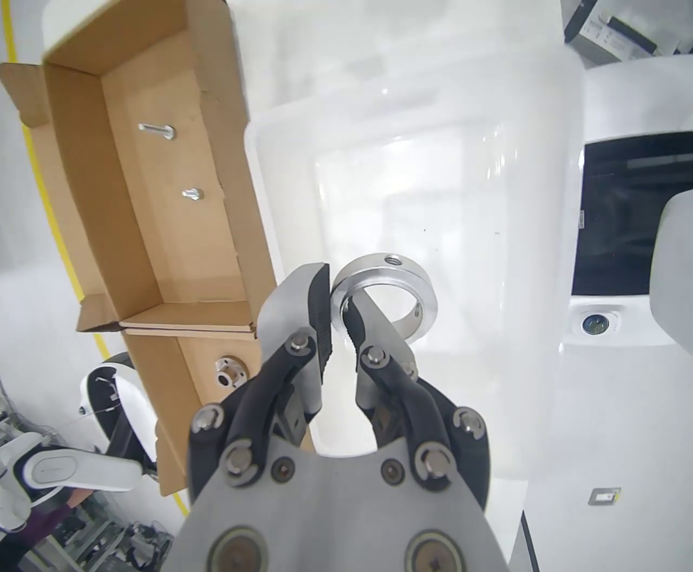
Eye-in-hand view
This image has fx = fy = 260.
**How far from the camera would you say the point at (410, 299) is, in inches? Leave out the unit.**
10.8

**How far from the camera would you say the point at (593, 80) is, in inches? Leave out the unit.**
16.3

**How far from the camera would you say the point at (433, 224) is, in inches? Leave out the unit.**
9.6

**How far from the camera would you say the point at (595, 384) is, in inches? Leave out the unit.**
34.6

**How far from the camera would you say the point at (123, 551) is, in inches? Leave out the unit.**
105.4

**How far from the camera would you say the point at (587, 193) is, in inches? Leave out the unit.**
21.1

